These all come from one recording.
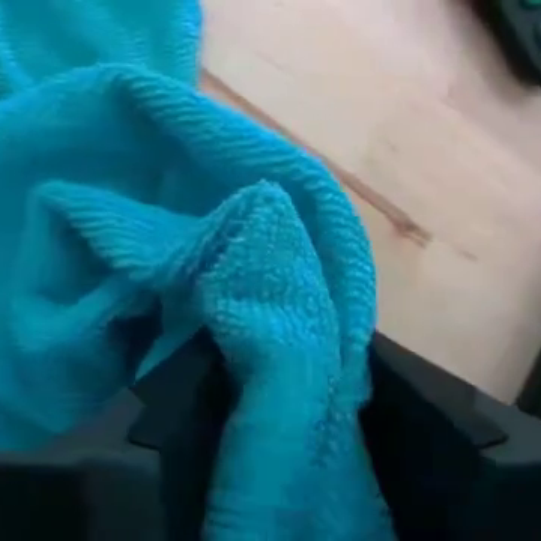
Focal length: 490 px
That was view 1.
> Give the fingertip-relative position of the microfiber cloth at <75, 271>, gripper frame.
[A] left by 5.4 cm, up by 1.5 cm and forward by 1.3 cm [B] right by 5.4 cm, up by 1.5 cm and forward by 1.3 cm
[A]
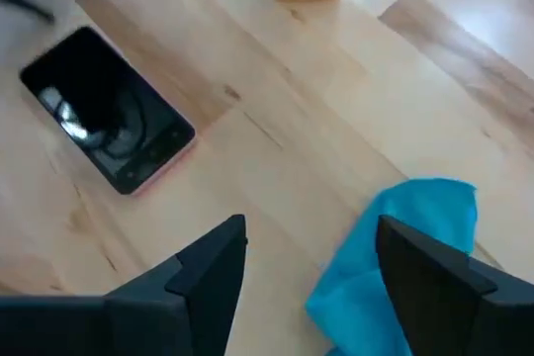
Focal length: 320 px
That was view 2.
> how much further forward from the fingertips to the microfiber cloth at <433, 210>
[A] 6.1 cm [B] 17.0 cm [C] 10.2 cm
[C]
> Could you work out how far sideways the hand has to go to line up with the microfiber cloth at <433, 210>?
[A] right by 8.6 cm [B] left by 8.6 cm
[A]
